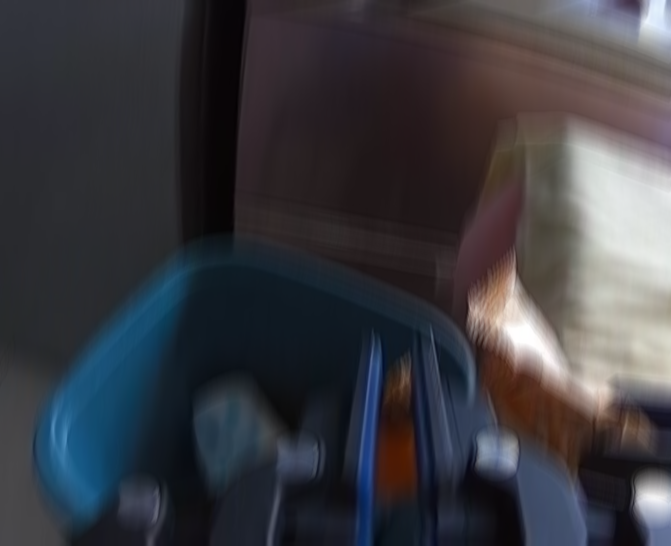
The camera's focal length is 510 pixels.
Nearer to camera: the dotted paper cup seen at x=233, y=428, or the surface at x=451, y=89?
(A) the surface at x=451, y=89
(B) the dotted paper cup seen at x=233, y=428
B
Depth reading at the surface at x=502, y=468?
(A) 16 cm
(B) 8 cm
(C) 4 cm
B
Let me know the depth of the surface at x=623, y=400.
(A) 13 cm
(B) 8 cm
A
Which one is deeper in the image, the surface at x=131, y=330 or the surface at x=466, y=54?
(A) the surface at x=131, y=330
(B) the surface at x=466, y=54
B
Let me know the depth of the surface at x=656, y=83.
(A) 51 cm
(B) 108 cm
A
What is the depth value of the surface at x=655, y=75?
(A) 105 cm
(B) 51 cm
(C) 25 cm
B
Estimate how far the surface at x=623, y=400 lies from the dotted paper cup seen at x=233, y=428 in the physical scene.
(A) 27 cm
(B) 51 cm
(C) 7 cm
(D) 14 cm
A
